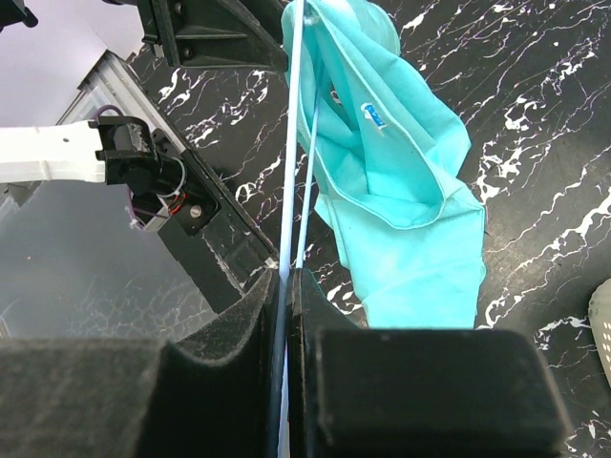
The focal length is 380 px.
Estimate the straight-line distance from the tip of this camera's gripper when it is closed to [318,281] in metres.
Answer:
0.343

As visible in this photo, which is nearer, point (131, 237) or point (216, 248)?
point (216, 248)

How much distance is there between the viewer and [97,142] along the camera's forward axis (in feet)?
1.477

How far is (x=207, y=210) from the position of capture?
56.2cm

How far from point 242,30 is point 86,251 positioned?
554mm

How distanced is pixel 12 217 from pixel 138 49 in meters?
0.422

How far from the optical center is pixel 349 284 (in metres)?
0.471

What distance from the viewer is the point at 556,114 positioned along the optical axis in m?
0.414

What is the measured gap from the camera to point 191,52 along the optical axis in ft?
0.886

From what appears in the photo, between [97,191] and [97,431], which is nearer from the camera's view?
[97,431]

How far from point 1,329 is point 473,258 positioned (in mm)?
835

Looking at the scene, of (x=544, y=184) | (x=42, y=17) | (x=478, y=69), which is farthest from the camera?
(x=42, y=17)

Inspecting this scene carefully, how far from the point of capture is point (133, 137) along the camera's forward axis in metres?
0.475

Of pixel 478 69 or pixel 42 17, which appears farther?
pixel 42 17

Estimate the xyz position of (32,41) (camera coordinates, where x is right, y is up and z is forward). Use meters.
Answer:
(-0.453, 0.317, 0.616)

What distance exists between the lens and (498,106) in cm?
43.7

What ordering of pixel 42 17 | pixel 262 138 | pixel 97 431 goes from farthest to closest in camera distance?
1. pixel 42 17
2. pixel 262 138
3. pixel 97 431

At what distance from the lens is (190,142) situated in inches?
23.73

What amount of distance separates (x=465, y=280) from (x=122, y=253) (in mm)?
527

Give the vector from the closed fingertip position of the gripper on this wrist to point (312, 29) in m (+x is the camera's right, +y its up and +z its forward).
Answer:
(0.012, 0.151, 0.096)

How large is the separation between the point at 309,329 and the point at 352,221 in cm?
35.6

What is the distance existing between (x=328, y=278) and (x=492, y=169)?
0.764 ft

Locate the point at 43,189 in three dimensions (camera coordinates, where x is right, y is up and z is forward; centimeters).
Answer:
(-51.4, 8.4, 72.6)

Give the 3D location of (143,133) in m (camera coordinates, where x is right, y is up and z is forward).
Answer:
(-0.213, 0.130, 0.489)

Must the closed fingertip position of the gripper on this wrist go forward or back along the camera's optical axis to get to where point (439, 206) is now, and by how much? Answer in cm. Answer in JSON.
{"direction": "forward", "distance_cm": 24.0}

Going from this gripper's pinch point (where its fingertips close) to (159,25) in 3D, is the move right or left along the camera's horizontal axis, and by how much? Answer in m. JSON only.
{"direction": "left", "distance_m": 0.092}

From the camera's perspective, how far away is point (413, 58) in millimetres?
485
